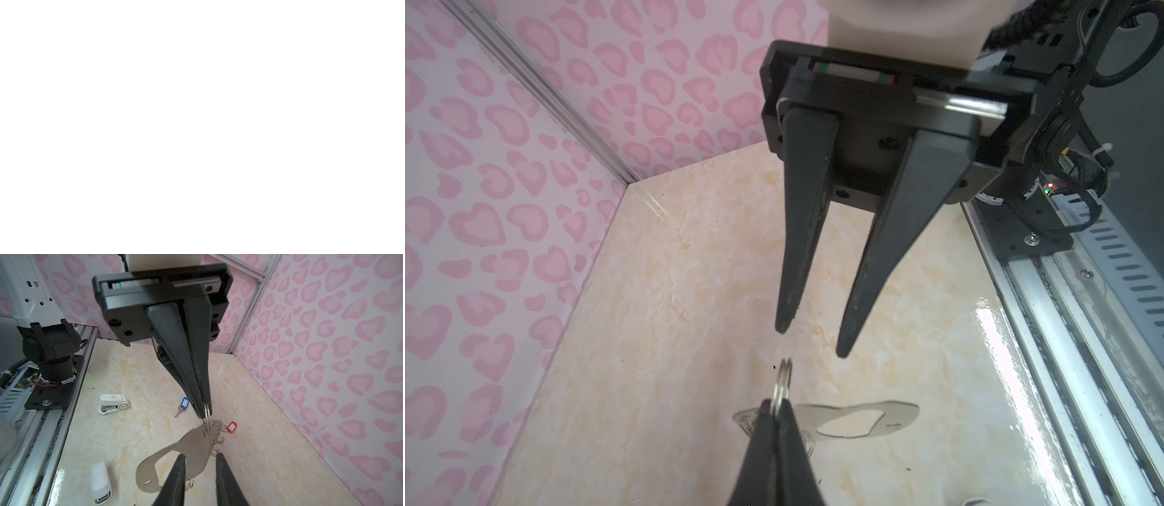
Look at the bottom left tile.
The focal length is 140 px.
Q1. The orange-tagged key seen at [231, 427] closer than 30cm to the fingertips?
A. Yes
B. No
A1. B.

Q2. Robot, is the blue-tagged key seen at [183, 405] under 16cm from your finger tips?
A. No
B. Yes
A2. A.

